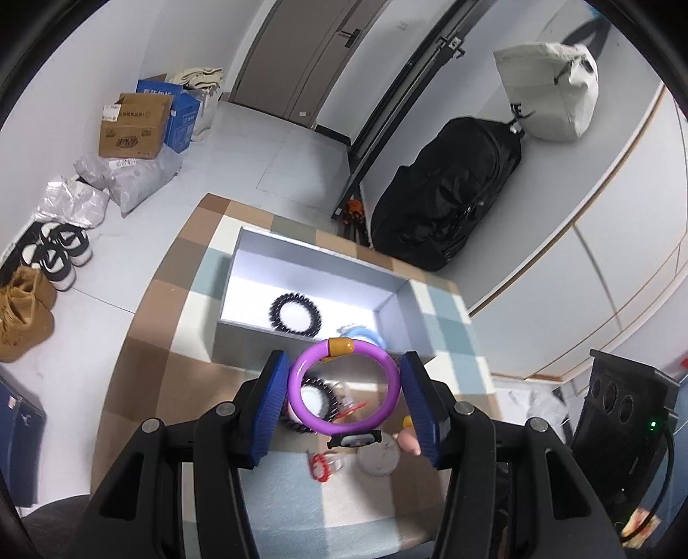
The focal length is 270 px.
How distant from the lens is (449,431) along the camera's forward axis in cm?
6.6

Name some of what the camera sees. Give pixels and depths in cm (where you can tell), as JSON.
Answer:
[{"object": "purple ring", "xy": [344, 389]}, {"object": "box", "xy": [301, 340], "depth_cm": 16.9}]

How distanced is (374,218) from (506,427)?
0.712 m

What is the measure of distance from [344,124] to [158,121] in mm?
1865

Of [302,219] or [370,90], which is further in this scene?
[370,90]

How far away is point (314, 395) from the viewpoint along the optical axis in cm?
20.7

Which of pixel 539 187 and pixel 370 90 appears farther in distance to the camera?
pixel 370 90

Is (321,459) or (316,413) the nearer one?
(321,459)

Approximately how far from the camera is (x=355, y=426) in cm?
10.0

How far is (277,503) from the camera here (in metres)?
0.138

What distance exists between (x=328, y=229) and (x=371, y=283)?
928mm

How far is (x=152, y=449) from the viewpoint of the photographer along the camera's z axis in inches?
1.96

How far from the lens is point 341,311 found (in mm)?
288

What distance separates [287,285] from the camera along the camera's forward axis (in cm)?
26.2

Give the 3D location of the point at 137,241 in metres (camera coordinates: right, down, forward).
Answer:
(-0.648, -0.163, 0.641)

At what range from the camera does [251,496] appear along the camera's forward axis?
133 millimetres

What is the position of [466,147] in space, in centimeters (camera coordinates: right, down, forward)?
(26.2, -31.0, 45.9)

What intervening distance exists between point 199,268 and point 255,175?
1133mm
